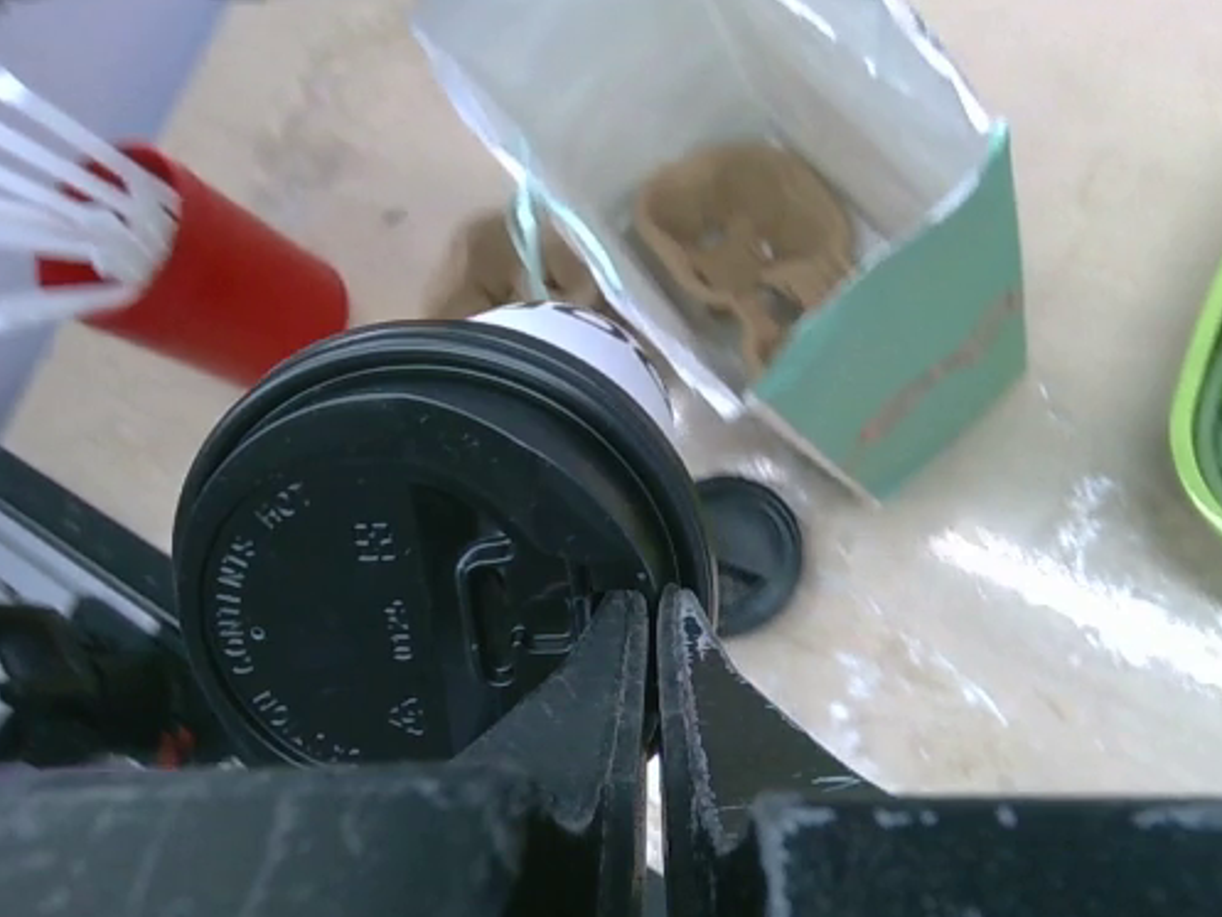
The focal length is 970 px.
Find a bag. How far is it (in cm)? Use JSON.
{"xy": [613, 33], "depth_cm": 48.3}
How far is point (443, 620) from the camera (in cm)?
14.5
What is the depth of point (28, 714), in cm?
50.7
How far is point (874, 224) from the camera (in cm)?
52.5
